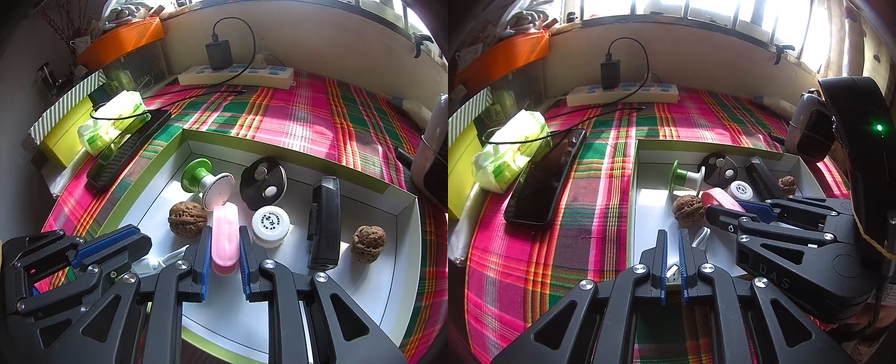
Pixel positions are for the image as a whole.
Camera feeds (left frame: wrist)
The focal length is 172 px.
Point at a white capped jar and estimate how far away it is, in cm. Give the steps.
Location: (270, 225)
Opposite edges: (270, 205), (270, 247)
Span in pixels = 247 - 205 = 42 px
Real span ≈ 2.9 cm
Distance = focal length · real span / span in pixels = 172 · 2.9 / 42 = 11.9 cm
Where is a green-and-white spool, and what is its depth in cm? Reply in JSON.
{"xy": [207, 182], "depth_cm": 12.8}
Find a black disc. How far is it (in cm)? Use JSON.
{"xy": [262, 183], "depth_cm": 12.9}
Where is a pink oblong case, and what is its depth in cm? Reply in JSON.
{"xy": [225, 238], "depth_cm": 10.2}
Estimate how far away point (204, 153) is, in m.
0.180
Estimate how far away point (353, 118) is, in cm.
19.2
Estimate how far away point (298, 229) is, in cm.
12.0
